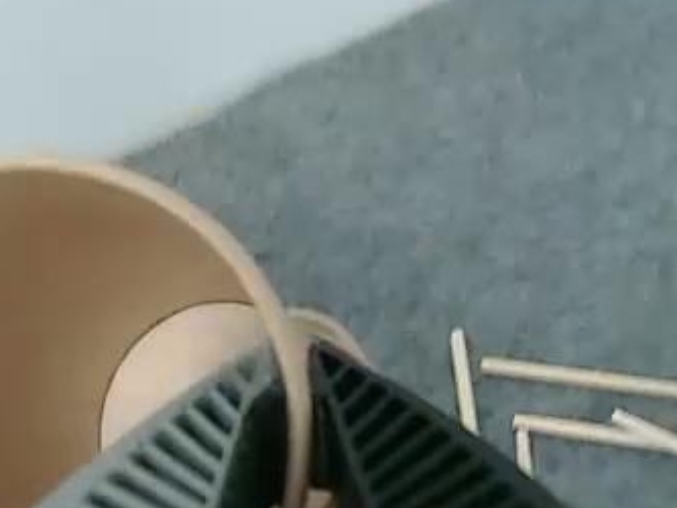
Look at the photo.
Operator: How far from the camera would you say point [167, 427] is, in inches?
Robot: 4.2 inches
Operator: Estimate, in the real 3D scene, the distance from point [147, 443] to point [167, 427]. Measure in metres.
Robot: 0.004 metres
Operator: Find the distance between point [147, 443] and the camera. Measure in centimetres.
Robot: 10.4 centimetres
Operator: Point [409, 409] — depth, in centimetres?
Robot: 11.1 centimetres
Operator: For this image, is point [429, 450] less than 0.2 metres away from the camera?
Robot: Yes
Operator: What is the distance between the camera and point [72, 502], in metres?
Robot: 0.095 metres
